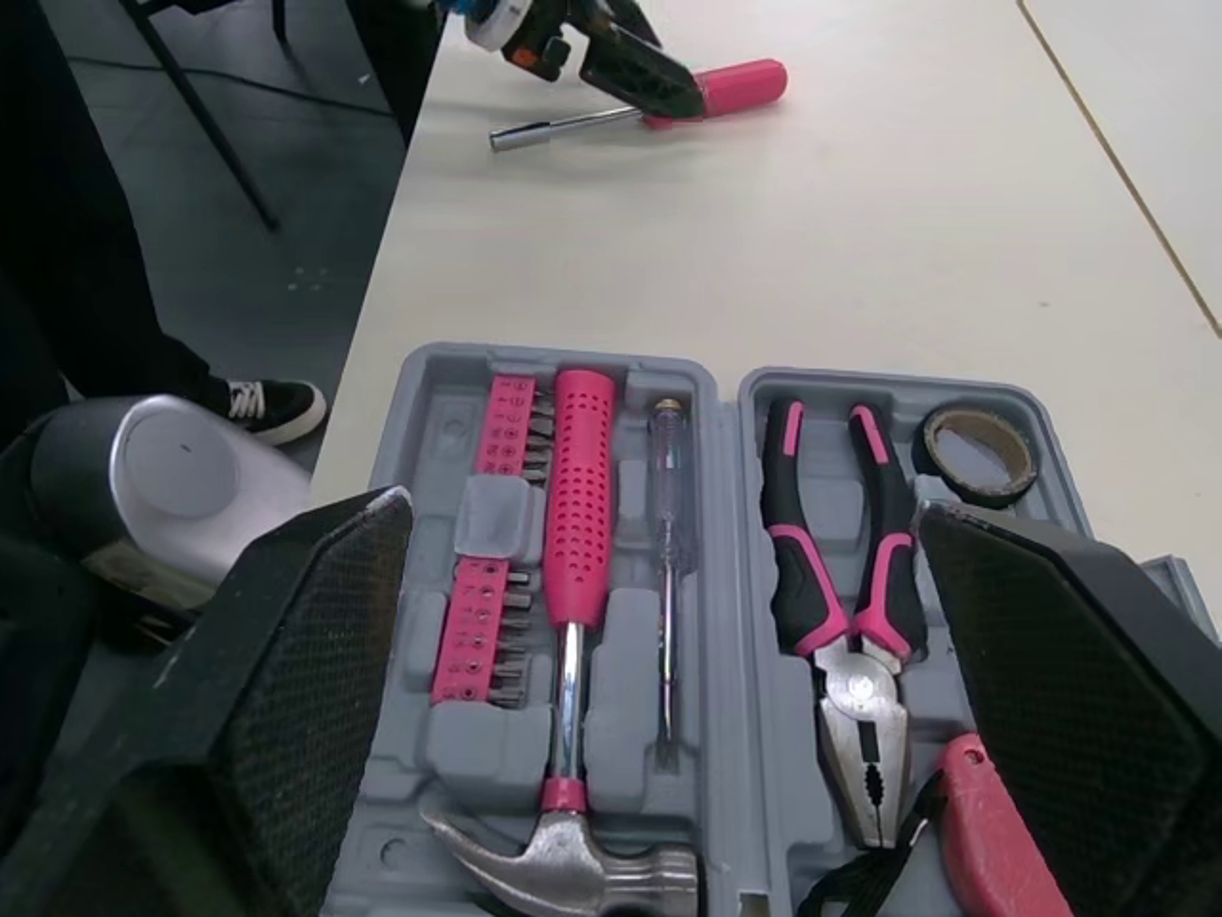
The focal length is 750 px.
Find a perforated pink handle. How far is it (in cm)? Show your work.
Position in the image: (579, 501)
Endpoints: (548, 497), (610, 501)
Size in pixels = √((610 - 548)² + (501 - 497)²) = 62 px
True size ≈ 2.1 cm
Distance = focal length · true size / size in pixels = 750 · 2.1 / 62 = 25.4 cm
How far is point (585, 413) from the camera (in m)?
0.27
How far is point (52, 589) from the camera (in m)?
0.30
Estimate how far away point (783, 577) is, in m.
0.24
